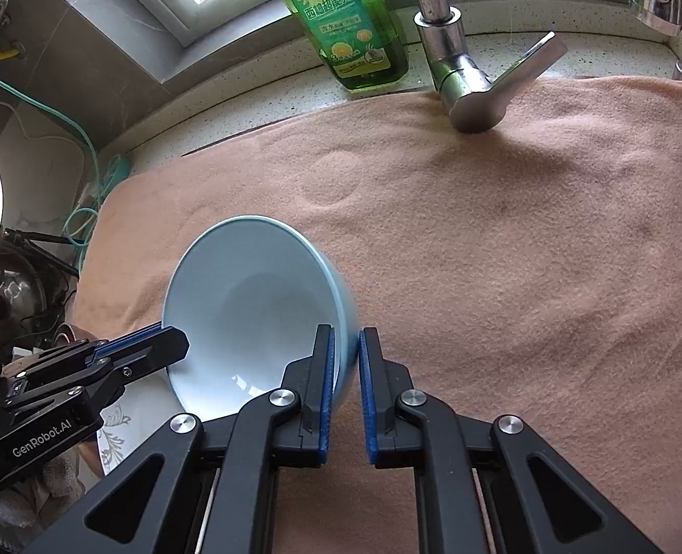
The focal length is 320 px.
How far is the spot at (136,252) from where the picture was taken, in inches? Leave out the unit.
13.4
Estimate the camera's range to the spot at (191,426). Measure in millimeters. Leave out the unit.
65
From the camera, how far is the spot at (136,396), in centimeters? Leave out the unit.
23.3
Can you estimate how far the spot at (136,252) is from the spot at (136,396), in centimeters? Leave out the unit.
19.1
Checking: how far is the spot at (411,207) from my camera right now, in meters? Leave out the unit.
0.207
